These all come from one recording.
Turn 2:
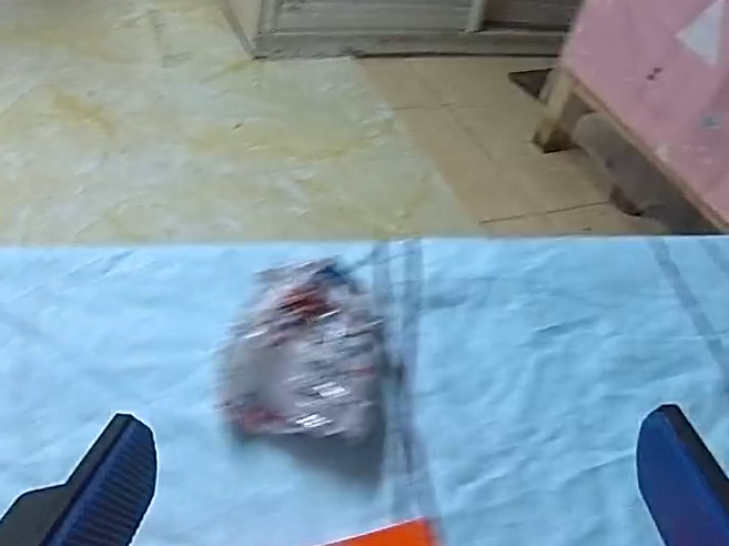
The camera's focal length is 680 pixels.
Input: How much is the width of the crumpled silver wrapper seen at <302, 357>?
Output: Around 2.3 in.
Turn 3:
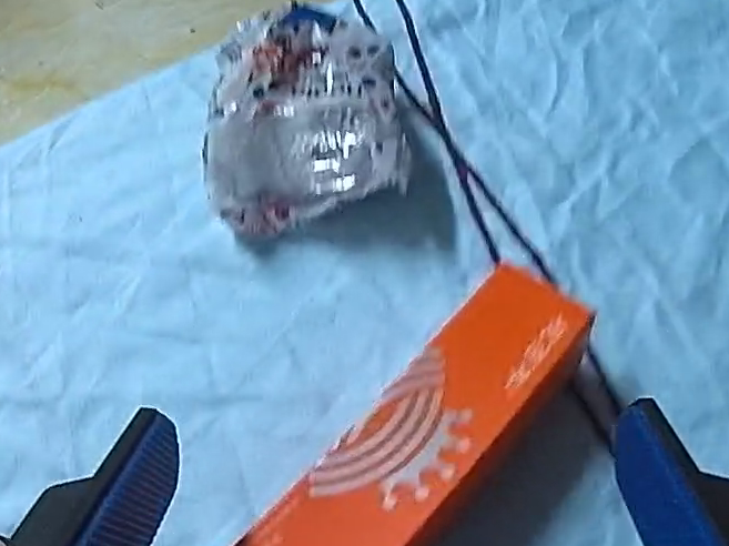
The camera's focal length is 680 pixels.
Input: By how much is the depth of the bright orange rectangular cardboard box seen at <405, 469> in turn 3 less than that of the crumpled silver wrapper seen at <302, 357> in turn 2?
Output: 4.5 in.
